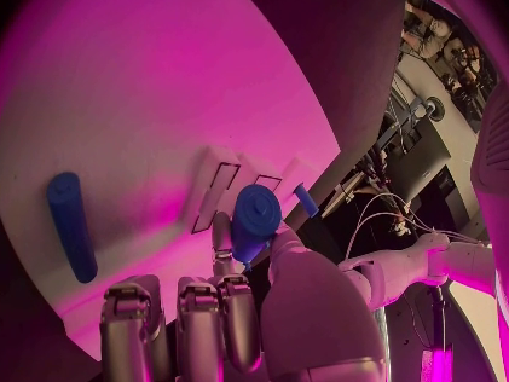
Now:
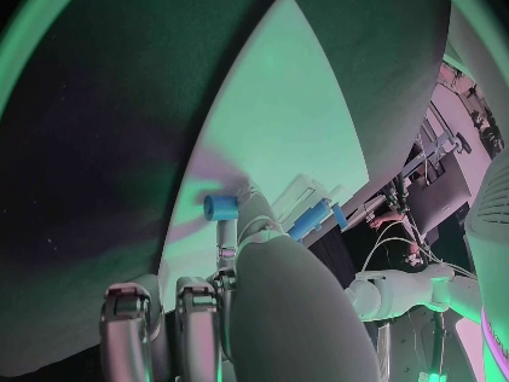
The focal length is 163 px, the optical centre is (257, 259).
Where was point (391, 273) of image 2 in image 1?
[379, 255]
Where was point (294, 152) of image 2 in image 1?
[161, 109]
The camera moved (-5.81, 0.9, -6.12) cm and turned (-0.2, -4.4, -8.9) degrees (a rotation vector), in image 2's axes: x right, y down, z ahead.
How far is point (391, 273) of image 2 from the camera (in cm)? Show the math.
Match in image 1: (379, 255)
Lens distortion: too large to triangulate
Depth by eye ≈ 35.3 cm
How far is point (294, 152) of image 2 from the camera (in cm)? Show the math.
Match in image 1: (161, 109)
Lens distortion: too large to triangulate
Depth by eye ≈ 11.6 cm
